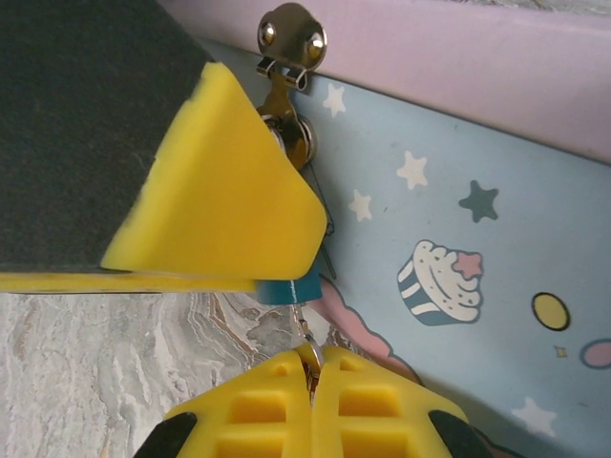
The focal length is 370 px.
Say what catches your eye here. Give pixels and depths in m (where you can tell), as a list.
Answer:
- tin (459, 191): 0.063 m
- pink lid (478, 67): 0.055 m
- key (305, 336)
- hasp (291, 38): 0.079 m
- padlock (286, 289): 0.079 m

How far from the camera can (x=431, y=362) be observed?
0.247 ft

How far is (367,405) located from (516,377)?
2.8 cm

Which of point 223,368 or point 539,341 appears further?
point 223,368

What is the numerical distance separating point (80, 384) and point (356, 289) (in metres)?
0.173

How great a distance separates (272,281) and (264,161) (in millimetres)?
27

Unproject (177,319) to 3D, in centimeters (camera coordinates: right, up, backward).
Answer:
(-6.9, -4.7, -19.6)

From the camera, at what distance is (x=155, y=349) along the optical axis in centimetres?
18.9

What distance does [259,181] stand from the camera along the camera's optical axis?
0.208ft

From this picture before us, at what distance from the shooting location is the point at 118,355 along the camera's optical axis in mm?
191

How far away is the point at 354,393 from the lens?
0.235 ft

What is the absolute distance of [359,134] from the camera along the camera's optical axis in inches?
2.95

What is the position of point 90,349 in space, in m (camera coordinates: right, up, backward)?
(-0.115, -0.064, -0.197)

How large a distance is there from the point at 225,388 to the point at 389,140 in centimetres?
5.8

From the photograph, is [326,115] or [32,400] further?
[32,400]

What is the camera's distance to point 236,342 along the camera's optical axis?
0.599 ft

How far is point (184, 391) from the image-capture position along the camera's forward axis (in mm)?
174

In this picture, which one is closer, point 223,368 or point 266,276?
point 266,276
